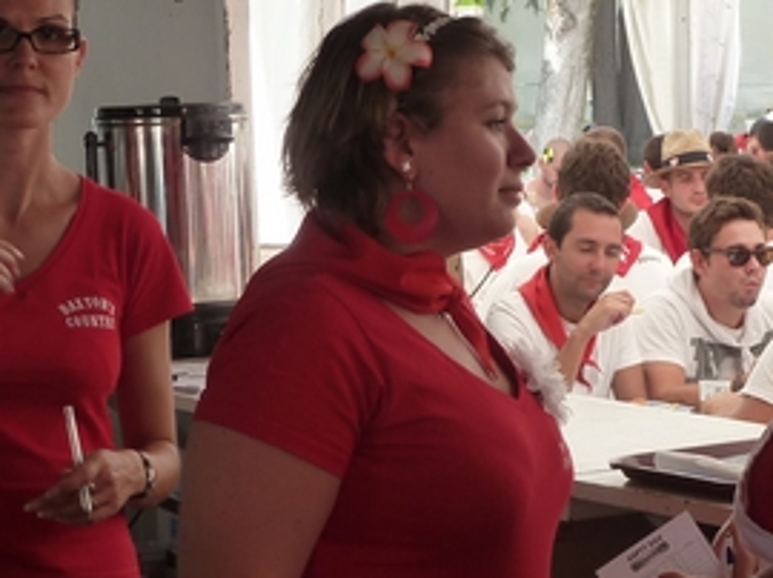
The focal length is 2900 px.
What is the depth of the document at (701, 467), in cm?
355.0
